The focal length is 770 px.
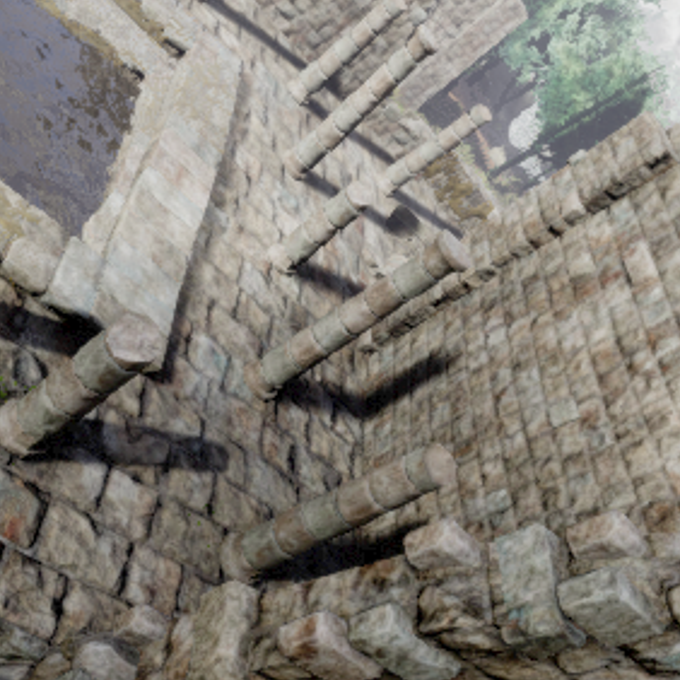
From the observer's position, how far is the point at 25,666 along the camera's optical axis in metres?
6.06

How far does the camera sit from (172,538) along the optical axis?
9.49 meters

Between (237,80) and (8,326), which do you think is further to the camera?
(237,80)

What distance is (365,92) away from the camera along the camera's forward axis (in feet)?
54.9

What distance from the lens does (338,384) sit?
15.0 meters

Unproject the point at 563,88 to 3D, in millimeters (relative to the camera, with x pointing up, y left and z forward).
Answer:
(11626, -10264, 39180)

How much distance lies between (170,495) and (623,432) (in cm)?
622

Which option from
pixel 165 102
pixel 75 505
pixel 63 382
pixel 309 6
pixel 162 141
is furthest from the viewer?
pixel 309 6

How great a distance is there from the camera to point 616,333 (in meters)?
12.1

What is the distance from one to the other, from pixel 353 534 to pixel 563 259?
19.4 feet

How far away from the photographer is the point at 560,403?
11.9 meters

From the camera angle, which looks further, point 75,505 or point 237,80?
point 237,80

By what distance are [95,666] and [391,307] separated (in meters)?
7.06

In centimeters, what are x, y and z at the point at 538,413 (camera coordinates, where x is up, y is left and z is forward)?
(-120, -298, 1215)

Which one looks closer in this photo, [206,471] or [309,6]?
[206,471]

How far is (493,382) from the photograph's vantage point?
43.4 feet

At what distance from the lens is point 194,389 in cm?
1138

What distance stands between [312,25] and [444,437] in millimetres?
13641

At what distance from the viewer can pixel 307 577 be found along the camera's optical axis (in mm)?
11220

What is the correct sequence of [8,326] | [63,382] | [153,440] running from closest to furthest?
[63,382], [8,326], [153,440]

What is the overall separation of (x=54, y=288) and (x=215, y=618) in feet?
18.9

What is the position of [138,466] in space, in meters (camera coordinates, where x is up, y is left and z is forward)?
(-1.67, 2.64, 9.67)

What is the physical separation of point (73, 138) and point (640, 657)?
37.0 feet
